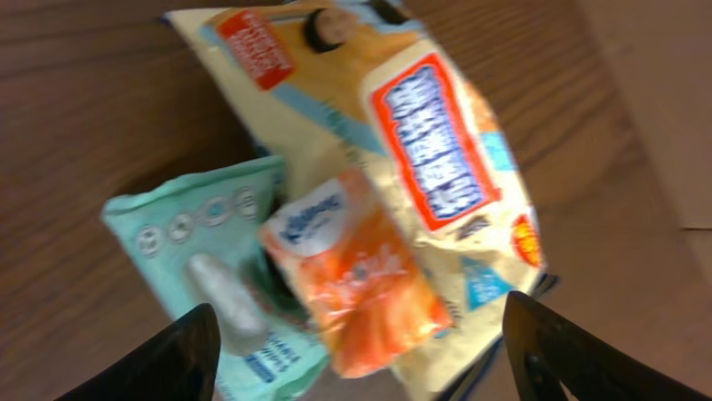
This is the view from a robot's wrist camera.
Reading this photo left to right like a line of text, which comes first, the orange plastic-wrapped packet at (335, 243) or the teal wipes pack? The teal wipes pack
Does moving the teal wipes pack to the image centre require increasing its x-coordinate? Yes
